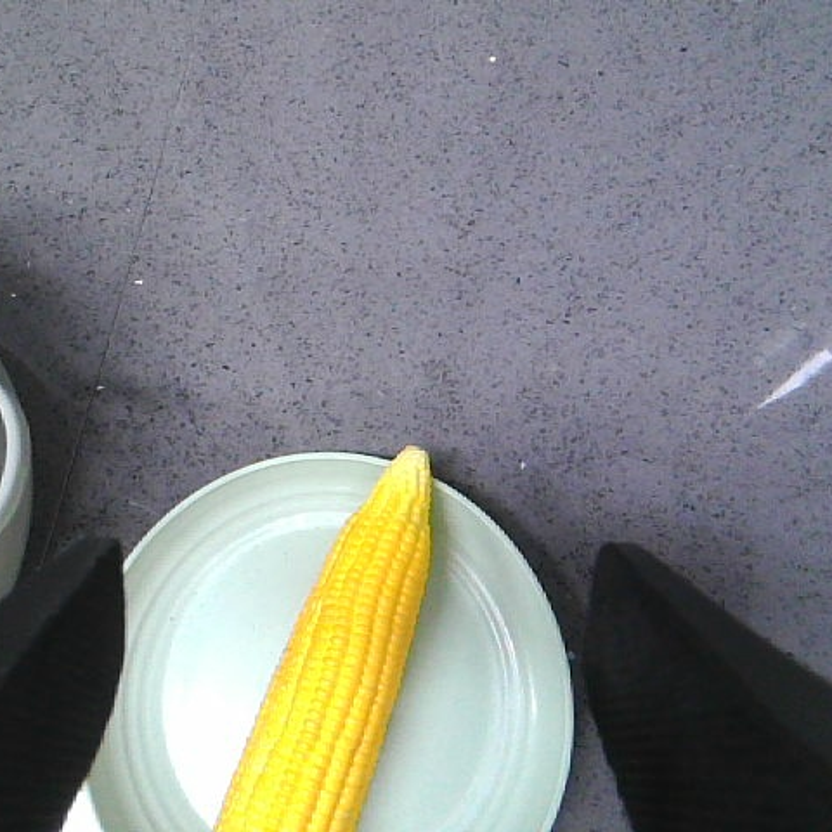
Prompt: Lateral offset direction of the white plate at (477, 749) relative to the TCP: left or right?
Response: Right, no doubt.

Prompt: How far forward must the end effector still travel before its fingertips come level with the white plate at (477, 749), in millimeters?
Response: Roughly 173 millimetres.

